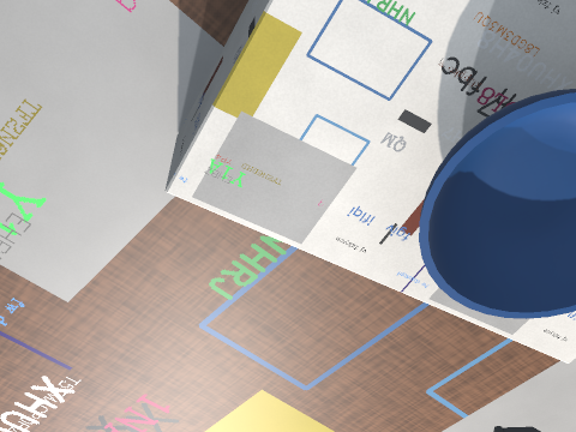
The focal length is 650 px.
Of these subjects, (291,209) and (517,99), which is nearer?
(517,99)

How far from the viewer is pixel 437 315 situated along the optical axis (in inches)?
12.51

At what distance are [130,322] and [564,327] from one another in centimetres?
19.7

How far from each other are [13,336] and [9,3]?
0.167m

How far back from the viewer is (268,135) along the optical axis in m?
0.209

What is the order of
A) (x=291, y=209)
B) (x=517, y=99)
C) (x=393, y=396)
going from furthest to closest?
(x=393, y=396) > (x=291, y=209) > (x=517, y=99)

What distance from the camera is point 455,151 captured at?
187 mm

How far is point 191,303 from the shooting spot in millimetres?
307

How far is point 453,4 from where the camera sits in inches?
7.33

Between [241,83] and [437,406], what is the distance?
0.239 metres

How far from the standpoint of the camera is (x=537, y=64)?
0.649 ft

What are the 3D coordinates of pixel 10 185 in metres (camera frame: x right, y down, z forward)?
(-0.114, -0.013, 0.266)

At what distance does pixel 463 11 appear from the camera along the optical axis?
18.8 cm

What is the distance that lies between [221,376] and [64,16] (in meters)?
0.196

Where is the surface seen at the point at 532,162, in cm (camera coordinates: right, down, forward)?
(8.1, -1.8, 21.4)

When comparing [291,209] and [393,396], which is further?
[393,396]

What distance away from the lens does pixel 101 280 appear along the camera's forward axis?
0.297 m
